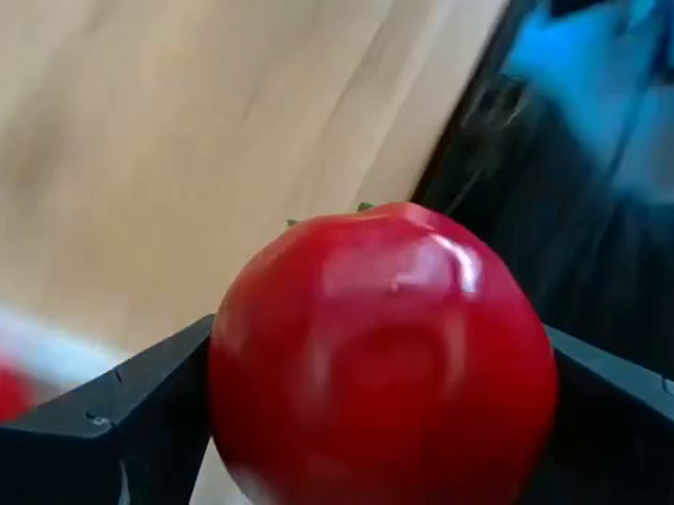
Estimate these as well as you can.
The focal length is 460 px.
Given 0.1 metres, is pixel (181, 202) nearer the camera than that? Reply YES or NO. Answer: NO
What's the camera's distance to pixel (611, 375) in metres? Answer: 0.072 metres
Of the two, pixel (79, 59) and pixel (333, 291), which is closest to the camera? Answer: pixel (333, 291)
Work out how far pixel (75, 361) is from pixel (54, 153). Measure in metres. Answer: 0.106 metres
Checking: how far is pixel (54, 153) from my camera right now in metres? Answer: 0.215 metres
Tell me the distance from the viewpoint to pixel (75, 361). Measure in metres. Answer: 0.226 metres
